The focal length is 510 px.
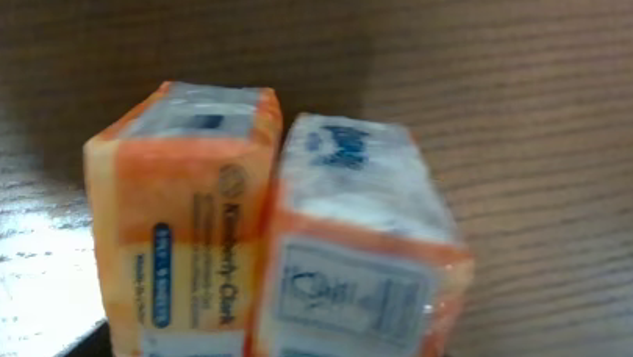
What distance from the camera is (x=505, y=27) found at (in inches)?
5.17

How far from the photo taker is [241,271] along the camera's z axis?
2.46 inches

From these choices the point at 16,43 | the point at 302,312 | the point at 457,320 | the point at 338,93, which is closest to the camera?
the point at 302,312

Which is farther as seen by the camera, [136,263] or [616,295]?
[616,295]

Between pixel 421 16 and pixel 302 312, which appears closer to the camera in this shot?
pixel 302 312

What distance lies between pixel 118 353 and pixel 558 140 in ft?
0.419

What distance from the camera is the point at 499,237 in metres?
0.153

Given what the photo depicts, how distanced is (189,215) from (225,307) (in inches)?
0.51

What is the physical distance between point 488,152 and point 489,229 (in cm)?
2.3

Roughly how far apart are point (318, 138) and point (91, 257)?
67 millimetres

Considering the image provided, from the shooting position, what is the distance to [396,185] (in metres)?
0.071

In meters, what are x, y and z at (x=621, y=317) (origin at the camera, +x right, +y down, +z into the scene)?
(0.098, 0.045, 0.180)

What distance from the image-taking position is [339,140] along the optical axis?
8.6 centimetres

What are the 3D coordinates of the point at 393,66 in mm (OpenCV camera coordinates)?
(18, -27, 125)

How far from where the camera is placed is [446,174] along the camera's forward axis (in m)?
0.140

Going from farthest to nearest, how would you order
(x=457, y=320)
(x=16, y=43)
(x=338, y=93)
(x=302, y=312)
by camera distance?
1. (x=457, y=320)
2. (x=338, y=93)
3. (x=16, y=43)
4. (x=302, y=312)

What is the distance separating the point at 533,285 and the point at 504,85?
0.064 meters

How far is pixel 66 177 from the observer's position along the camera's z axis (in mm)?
108

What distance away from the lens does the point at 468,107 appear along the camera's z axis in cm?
13.5

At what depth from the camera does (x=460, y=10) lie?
0.413ft

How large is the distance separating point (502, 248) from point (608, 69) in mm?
56

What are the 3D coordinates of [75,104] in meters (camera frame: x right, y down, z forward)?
(-0.052, -0.016, 0.104)

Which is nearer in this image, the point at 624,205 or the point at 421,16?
the point at 421,16
